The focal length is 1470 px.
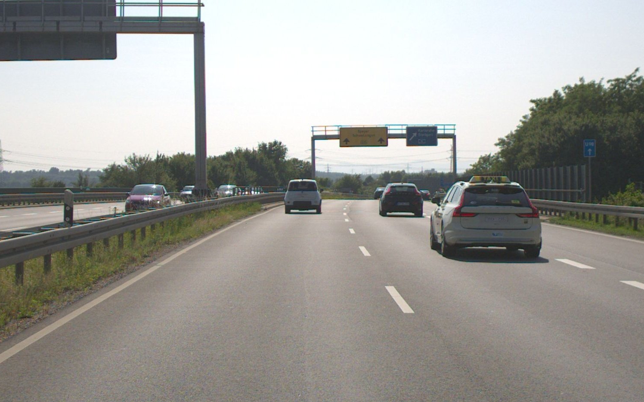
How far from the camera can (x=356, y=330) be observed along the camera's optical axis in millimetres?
14894

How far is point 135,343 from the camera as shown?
13.5 meters

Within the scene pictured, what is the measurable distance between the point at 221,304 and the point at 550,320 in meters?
3.97

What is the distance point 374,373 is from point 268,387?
1.07 metres

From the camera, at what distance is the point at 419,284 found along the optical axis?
21.4m

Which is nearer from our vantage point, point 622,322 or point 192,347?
point 192,347

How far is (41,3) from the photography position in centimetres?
5090

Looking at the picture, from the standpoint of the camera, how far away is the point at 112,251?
80.2ft

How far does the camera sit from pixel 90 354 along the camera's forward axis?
1280cm

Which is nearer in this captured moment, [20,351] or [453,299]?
[20,351]

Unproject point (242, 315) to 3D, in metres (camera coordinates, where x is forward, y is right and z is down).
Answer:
(16.38, -0.89, 1.26)

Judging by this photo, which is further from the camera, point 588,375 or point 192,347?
point 192,347

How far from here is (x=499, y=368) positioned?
11946mm

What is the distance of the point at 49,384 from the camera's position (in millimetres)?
10835

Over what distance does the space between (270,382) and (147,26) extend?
134ft

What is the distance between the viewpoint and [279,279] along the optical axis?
72.3 feet

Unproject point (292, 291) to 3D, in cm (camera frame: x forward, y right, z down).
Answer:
(1979, -40, 121)

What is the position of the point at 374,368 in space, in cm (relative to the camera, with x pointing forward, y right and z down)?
(1198, 43, 135)

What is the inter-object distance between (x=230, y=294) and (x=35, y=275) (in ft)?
8.29

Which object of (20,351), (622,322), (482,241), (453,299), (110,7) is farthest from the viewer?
(110,7)

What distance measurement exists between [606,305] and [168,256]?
38.5 feet

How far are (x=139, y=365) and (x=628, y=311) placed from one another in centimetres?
749

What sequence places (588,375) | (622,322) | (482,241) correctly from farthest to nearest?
(482,241), (622,322), (588,375)
